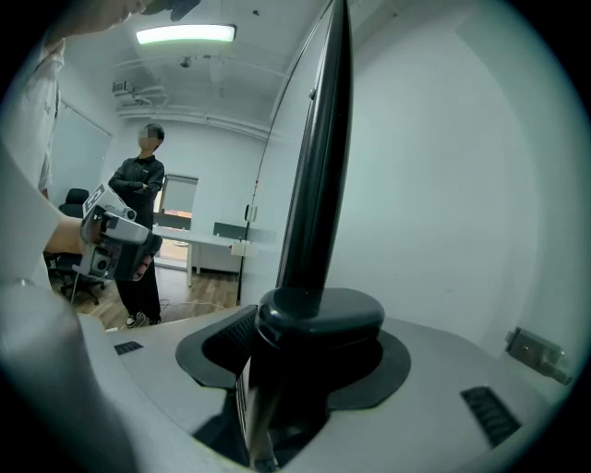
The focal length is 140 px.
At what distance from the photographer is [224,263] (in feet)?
8.285

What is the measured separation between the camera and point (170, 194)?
6.571 feet

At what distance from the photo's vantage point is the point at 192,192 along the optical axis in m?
2.153

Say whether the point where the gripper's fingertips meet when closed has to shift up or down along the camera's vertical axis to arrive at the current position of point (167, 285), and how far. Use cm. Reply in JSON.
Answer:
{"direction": "down", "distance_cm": 66.9}

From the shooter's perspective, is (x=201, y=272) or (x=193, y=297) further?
(x=201, y=272)

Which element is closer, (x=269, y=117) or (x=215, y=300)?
(x=215, y=300)

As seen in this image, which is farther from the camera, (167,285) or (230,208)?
(230,208)

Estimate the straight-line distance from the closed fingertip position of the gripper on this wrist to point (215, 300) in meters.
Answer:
2.093

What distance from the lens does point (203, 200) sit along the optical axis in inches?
88.22

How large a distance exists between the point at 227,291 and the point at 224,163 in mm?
2270

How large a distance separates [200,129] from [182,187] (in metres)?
1.171

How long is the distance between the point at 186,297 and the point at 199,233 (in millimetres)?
1189

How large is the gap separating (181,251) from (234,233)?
3.918ft

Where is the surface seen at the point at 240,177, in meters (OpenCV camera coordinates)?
(-1.008, -1.135, 2.433)

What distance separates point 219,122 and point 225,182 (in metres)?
1.128

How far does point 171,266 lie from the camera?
2.125 metres

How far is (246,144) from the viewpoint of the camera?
236.0cm

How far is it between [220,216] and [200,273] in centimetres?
114.8

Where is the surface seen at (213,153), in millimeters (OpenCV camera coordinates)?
(-1497, -1572, 2175)

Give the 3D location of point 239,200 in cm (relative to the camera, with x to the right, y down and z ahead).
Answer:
(-102.1, -71.1, 248.8)

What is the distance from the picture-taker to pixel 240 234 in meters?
2.452

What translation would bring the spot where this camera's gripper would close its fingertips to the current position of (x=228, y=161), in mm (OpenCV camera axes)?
(-1221, -1496, 2194)

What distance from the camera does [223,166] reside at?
2.283 meters

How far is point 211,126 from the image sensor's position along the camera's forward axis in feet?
6.656
